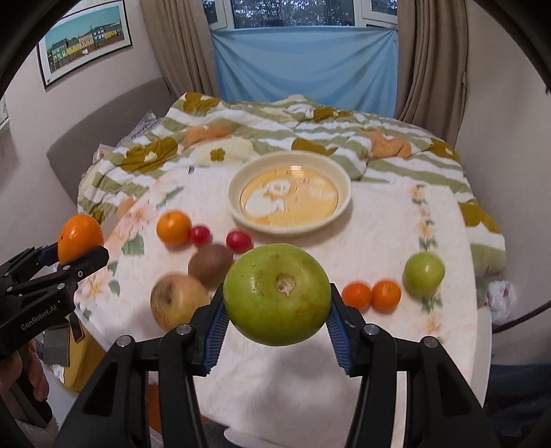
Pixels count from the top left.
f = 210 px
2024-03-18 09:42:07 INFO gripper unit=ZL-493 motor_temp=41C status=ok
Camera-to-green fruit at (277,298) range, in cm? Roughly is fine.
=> 8 cm
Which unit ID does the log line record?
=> ZL-493
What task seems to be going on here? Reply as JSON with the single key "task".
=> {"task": "picking up fruit from a table with robotic grippers"}
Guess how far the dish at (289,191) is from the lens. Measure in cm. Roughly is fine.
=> 35 cm
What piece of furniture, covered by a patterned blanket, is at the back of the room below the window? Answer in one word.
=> Bed
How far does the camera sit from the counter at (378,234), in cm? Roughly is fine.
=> 28 cm
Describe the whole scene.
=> A table with a pale floral covering stands in a bedroom, with assorted round fruits and a round, shallow dish on it. Black robotic grippers reach in from the bottom and the left, each holding a round fruit. Behind the table are a bed with a patterned blanket, a window with curtains and a framed picture on the wall.
